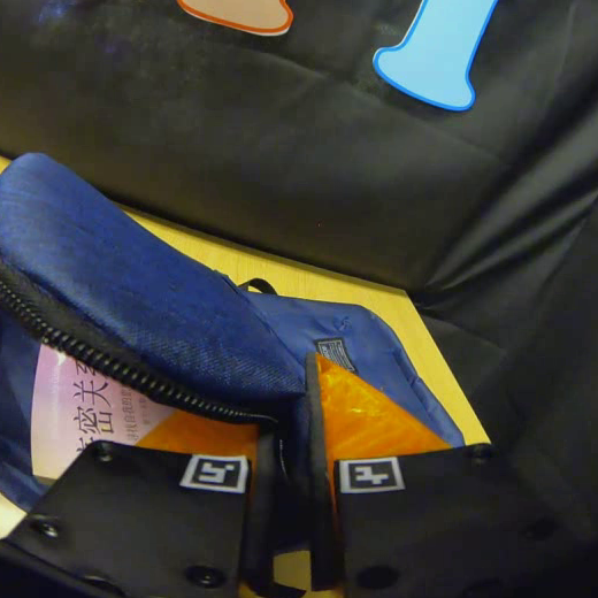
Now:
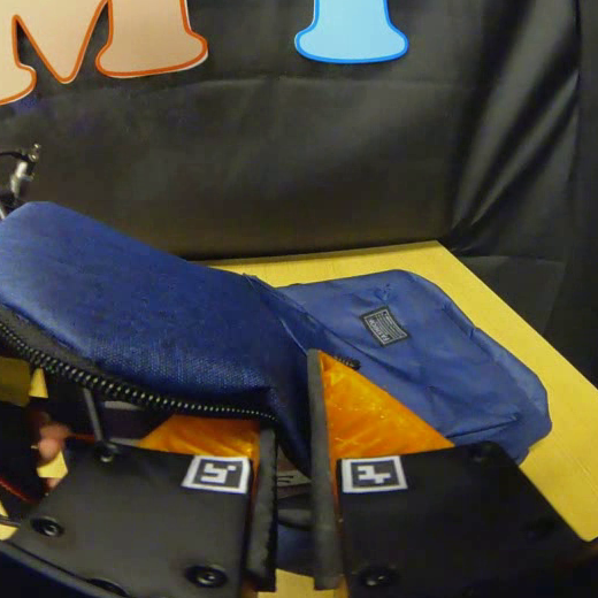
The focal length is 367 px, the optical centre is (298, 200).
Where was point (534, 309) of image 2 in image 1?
[456, 384]
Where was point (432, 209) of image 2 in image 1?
[418, 262]
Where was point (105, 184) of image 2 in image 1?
[120, 114]
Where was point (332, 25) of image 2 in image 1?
[415, 55]
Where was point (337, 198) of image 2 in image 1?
[335, 216]
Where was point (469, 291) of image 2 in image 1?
[420, 346]
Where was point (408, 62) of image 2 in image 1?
[465, 119]
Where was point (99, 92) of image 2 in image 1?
[164, 21]
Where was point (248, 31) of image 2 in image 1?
[337, 25]
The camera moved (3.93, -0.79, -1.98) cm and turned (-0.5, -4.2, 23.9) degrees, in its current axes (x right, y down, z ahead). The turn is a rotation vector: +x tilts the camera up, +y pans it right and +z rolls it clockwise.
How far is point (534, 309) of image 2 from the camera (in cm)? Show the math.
In image 1: (456, 384)
Lens distortion: too large to triangulate
Depth ≈ 70.6 cm
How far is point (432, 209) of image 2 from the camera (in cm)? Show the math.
In image 1: (418, 262)
Lens distortion: too large to triangulate
Depth ≈ 60.0 cm
